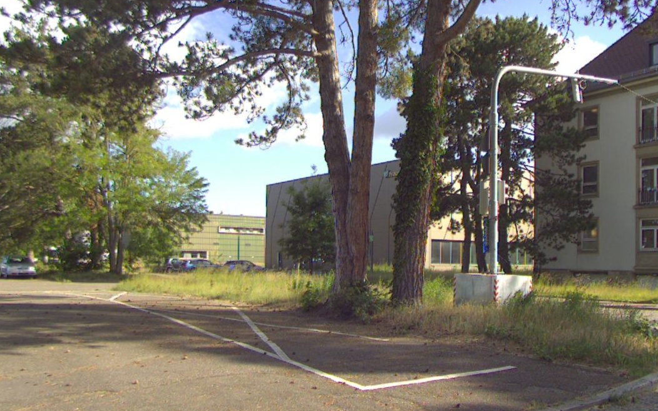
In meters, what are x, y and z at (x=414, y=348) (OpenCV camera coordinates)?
(1.26, 2.05, 9.08)

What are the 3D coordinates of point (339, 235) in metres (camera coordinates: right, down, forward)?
(0.23, 0.66, 13.98)

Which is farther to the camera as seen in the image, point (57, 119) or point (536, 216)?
point (536, 216)

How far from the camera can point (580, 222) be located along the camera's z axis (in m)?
34.9

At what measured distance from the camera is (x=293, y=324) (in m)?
11.0

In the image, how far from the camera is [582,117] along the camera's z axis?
145 ft

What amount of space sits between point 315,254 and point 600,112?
21.3 meters

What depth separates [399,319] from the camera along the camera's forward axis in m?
11.5

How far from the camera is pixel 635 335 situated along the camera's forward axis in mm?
9806

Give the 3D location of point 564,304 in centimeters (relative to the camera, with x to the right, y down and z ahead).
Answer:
(512, 207, 1335)

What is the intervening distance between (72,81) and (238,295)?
29.4 feet

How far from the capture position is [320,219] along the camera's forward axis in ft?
141

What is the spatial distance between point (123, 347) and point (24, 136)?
38104mm

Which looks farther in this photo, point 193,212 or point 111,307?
point 193,212

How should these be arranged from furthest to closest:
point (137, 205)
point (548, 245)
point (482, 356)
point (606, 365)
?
point (548, 245) > point (137, 205) > point (482, 356) > point (606, 365)

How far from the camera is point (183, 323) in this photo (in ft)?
36.0

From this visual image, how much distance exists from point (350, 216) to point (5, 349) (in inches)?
302

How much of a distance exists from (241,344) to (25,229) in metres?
48.4

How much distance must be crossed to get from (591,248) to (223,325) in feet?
111

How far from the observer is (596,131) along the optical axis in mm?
39448

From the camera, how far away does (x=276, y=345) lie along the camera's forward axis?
895cm

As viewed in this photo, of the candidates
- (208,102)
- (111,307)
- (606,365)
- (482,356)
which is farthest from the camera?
(208,102)

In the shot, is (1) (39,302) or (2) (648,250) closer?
(1) (39,302)
